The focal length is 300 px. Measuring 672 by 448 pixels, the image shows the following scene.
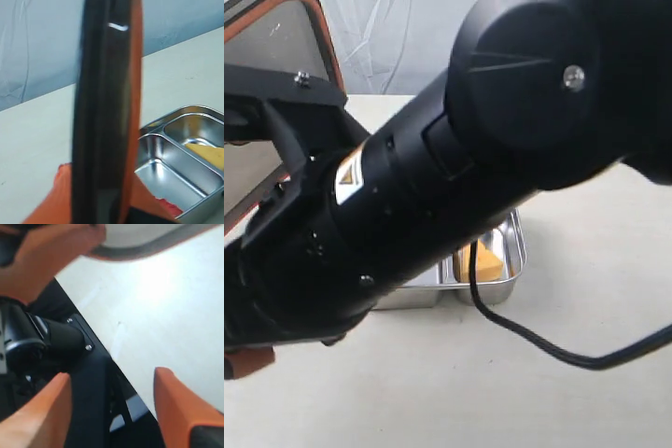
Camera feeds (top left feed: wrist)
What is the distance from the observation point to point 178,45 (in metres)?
0.831

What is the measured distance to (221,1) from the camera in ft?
2.945

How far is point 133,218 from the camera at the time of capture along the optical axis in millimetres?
79

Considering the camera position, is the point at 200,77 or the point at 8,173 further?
the point at 200,77

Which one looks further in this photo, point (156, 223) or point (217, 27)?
point (217, 27)

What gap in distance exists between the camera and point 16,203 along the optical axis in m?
0.433

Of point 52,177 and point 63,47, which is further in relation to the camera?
point 63,47

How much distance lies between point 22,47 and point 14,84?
0.091 meters

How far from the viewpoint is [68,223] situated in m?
0.076

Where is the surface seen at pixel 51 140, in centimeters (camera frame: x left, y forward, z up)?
(11.0, 54.7, -5.1)

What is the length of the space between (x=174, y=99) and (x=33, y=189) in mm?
319

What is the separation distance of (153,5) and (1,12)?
0.384 metres

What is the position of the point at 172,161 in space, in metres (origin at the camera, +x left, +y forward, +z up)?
(-0.087, 0.450, -0.072)

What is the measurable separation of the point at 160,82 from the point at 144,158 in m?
0.251

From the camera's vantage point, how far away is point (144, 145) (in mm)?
456

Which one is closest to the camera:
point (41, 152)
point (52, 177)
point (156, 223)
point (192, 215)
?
point (156, 223)

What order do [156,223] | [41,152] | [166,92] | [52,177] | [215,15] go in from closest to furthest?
[156,223] → [52,177] → [41,152] → [166,92] → [215,15]

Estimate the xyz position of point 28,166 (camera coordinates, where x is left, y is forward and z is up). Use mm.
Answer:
(137, 496, -90)

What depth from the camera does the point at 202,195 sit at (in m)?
0.411

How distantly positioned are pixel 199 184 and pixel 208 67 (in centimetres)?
36.9

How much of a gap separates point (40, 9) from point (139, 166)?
1.354ft

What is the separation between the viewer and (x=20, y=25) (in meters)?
0.651

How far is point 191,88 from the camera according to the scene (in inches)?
25.10
